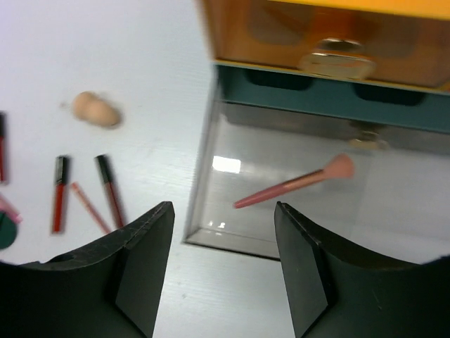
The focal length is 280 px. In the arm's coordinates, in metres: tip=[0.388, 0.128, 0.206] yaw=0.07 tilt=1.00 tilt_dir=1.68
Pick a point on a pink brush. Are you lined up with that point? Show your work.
Pink brush: at (341, 168)
Going straight down, the gripper lands at: (234, 206)
Error right in the image ≈ 0.100 m
Error up in the image ≈ 0.034 m
Image right, in the arm's axes = (cos(yaw), sin(yaw)) = (cos(0.07), sin(0.07)) = (0.998, 0.070)
Image up, in the arm's axes = (-sin(yaw), cos(yaw)) = (-0.070, 0.998)
Move = error right × image right + error up × image up = 0.100 × (0.998, 0.070) + 0.034 × (-0.070, 0.998) = (0.097, 0.041) m
New position = tip + move = (0.388, 0.128) + (0.097, 0.041) = (0.485, 0.169) m
Distance to move = √(0.097² + 0.041²) = 0.105 m
Lined up (within 0.02 m)? 0.105 ≥ 0.02, so no
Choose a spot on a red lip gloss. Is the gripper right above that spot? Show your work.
Red lip gloss: at (61, 169)
Going straight down, the gripper lands at: (234, 206)
Error right in the image ≈ -0.227 m
Error up in the image ≈ 0.048 m
Image right, in the arm's axes = (cos(yaw), sin(yaw)) = (cos(0.07), sin(0.07)) = (0.998, 0.070)
Image up, in the arm's axes = (-sin(yaw), cos(yaw)) = (-0.070, 0.998)
Move = error right × image right + error up × image up = -0.227 × (0.998, 0.070) + 0.048 × (-0.070, 0.998) = (-0.230, 0.032) m
New position = tip + move = (0.388, 0.128) + (-0.230, 0.032) = (0.158, 0.160) m
Distance to move = √((-0.230)² + 0.032²) = 0.232 m
Lined up (within 0.02 m)? 0.232 ≥ 0.02, so no
